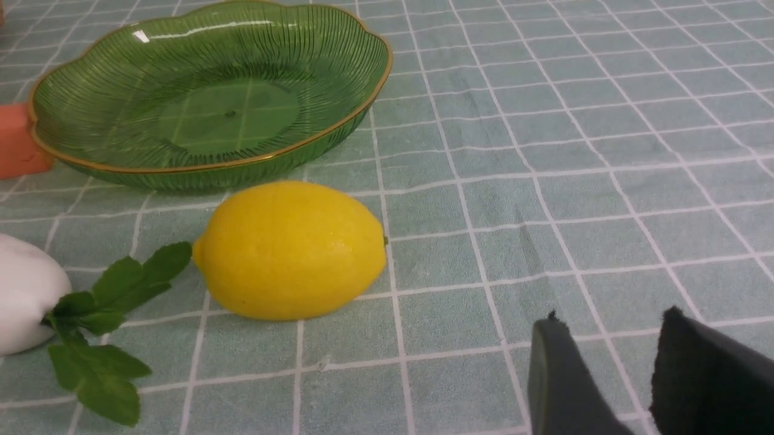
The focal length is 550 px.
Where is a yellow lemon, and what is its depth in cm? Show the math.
Position in the image: (288, 248)
Endpoints: (194, 260), (383, 239)
Size in pixels = √((383 - 194)² + (260 - 239)²) = 190 px
Physical size ≈ 8.6 cm
Depth = focal length × physical size / size in pixels = 550 × 8.6 / 190 = 24.9 cm
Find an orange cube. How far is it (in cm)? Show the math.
Position in the image: (25, 161)
Endpoints: (26, 104), (26, 174)
Size in pixels = 174 - 104 = 70 px
Physical size ≈ 4.7 cm
Depth = focal length × physical size / size in pixels = 550 × 4.7 / 70 = 36.9 cm
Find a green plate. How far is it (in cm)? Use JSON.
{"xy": [210, 97], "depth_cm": 43.8}
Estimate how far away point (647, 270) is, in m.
0.282
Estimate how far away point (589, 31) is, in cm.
49.4
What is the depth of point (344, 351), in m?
0.255
